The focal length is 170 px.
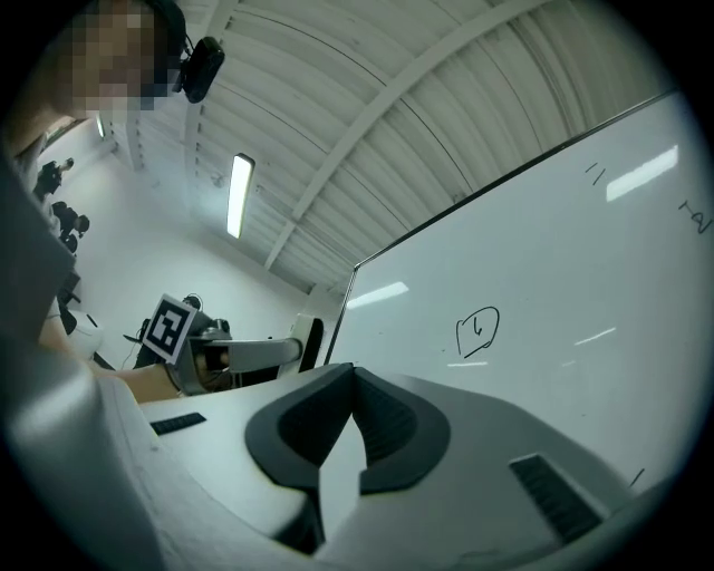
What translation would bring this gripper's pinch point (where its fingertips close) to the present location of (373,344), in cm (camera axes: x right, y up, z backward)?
(4.3, -6.4, -21.2)

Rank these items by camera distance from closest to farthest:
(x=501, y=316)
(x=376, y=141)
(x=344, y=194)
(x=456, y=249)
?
1. (x=501, y=316)
2. (x=456, y=249)
3. (x=376, y=141)
4. (x=344, y=194)

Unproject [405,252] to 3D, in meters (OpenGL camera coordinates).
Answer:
(0.124, 0.077, -0.400)

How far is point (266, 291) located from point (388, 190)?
92.96 inches

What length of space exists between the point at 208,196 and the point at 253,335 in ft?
7.283

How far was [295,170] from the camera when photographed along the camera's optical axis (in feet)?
4.801

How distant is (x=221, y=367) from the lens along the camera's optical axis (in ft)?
0.437

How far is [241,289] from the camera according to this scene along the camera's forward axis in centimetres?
239.9

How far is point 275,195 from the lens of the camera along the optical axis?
1.759m

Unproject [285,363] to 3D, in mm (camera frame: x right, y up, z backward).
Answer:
(-71, -80, -156)

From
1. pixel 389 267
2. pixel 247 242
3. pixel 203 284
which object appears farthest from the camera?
pixel 247 242

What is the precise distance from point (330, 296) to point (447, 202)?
2.399 metres

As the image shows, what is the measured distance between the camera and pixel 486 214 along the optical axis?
25.0cm

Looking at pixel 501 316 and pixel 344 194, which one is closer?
pixel 501 316

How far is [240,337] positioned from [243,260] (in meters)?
1.267

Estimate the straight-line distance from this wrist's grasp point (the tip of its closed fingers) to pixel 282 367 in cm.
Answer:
10.8

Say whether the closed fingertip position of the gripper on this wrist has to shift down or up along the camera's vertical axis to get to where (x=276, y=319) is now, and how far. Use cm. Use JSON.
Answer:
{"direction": "down", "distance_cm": 52.0}

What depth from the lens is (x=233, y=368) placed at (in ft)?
0.435

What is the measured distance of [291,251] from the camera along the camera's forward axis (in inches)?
99.18

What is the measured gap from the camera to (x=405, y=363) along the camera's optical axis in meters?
0.239

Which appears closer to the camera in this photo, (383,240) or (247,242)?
(383,240)

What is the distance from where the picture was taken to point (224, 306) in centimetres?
218.4

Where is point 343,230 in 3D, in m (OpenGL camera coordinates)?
(-0.139, 0.644, -1.966)

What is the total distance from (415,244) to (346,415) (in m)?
0.375

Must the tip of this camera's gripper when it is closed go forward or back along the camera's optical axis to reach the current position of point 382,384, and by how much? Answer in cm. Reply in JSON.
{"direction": "back", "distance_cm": 2.2}

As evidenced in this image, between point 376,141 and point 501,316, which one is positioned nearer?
point 501,316

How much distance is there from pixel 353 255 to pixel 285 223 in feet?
3.293
